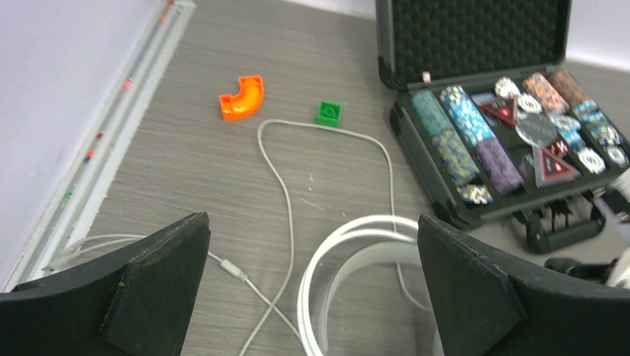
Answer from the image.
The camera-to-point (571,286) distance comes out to 7.3 centimeters.
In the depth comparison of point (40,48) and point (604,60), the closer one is point (40,48).
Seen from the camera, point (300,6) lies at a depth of 66.1 centimeters.
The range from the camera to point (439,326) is 12.4 centimeters.
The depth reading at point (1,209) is 38.7 centimeters.
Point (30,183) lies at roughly 42.4 centimeters from the camera.
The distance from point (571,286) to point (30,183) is 52.8 centimeters.
